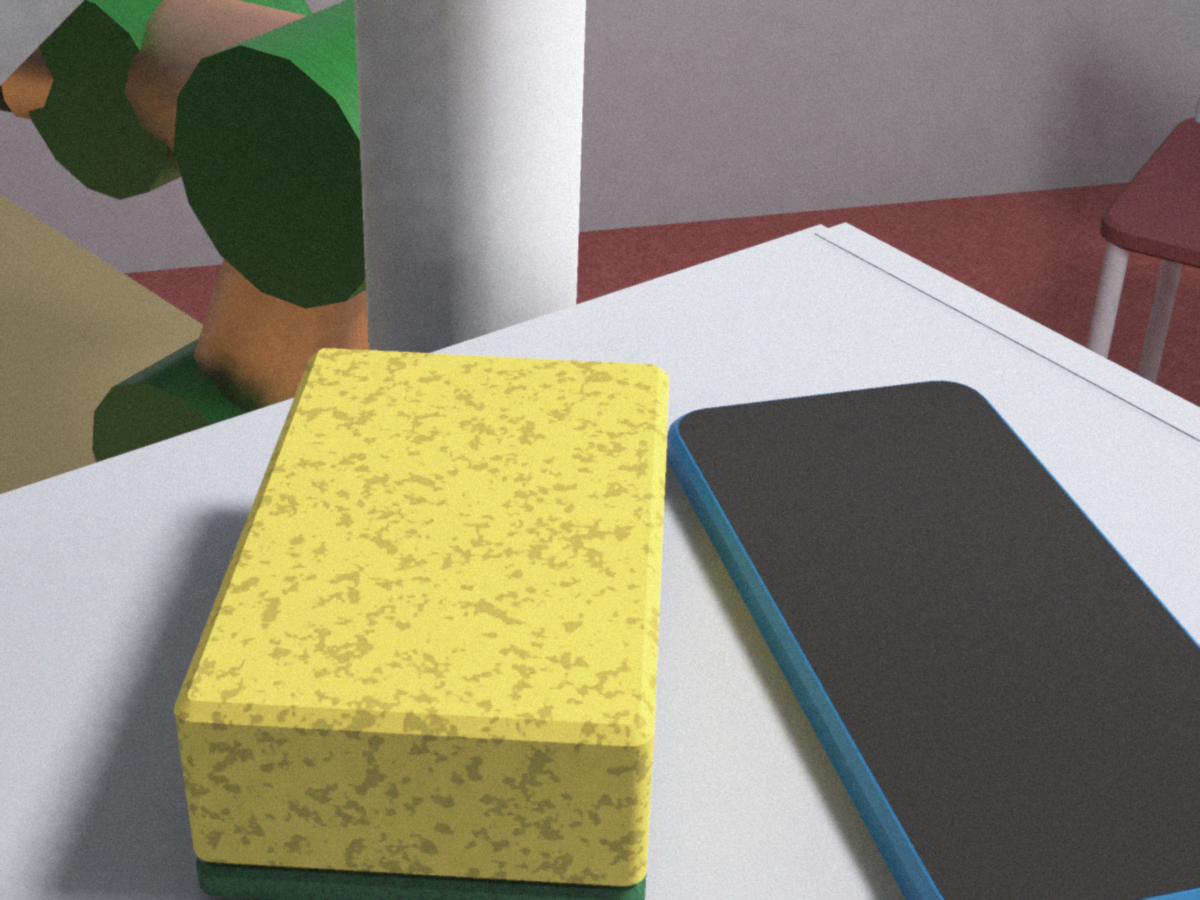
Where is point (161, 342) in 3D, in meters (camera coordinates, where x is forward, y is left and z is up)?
(1.027, 0.256, 0.063)

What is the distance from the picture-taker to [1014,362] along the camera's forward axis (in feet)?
1.28

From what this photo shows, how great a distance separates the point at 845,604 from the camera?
0.30m

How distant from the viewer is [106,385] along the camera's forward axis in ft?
3.23

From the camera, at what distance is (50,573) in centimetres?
31.8

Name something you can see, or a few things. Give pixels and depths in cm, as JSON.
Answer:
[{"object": "sponge", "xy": [437, 638], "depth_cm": 24.8}]

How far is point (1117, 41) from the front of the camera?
316.8 cm

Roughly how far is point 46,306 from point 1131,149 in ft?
8.70

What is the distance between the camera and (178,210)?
289.0 cm

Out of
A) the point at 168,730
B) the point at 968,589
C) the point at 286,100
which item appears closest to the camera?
the point at 168,730

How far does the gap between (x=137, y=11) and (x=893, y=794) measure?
2.046 feet

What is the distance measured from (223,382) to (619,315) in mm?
344

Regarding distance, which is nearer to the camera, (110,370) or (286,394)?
(286,394)

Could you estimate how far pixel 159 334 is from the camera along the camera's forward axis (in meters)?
1.03

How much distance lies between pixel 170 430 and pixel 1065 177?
283.0cm

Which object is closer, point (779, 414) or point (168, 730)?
point (168, 730)

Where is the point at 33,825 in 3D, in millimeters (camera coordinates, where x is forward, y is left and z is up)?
(265, 86, -57)

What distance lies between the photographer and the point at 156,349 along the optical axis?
1020mm
